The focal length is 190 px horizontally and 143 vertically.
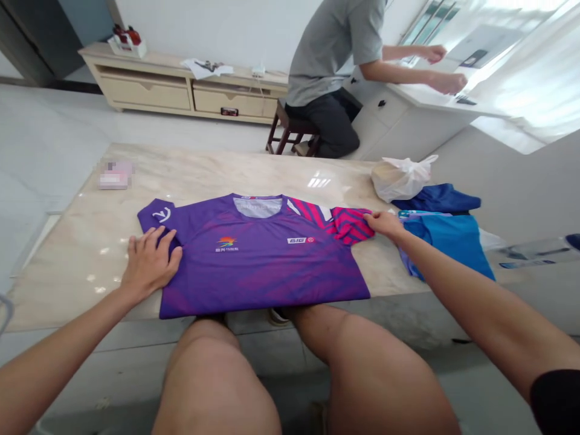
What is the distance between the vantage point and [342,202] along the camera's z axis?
686mm

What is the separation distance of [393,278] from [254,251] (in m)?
0.38

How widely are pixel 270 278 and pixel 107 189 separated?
1.784 feet

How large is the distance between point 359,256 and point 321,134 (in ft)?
3.15

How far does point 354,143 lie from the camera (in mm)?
1111

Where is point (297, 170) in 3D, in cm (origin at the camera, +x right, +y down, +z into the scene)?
(2.4, -24.6, 75.9)

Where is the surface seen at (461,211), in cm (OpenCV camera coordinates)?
(60.9, -2.7, 77.5)

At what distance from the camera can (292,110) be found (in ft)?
3.47

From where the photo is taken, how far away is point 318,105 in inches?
39.81

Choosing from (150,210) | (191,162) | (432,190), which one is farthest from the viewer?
(432,190)

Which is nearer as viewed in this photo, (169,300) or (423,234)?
(169,300)

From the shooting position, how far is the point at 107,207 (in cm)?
42.9

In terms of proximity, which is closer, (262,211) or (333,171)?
(262,211)

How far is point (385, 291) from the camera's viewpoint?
0.50 metres

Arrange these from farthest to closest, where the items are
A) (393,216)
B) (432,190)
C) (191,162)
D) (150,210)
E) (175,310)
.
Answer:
1. (432,190)
2. (191,162)
3. (393,216)
4. (150,210)
5. (175,310)

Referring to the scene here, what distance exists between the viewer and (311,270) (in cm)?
47.5

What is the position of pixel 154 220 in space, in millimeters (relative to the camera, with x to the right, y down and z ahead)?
(-350, 9, 440)

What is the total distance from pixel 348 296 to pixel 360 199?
17.11 inches

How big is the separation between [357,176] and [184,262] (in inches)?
29.71

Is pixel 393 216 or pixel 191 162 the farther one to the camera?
pixel 191 162

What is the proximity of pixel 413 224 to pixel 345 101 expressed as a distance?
1266 mm

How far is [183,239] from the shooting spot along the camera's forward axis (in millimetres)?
430

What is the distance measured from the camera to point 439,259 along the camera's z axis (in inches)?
14.77
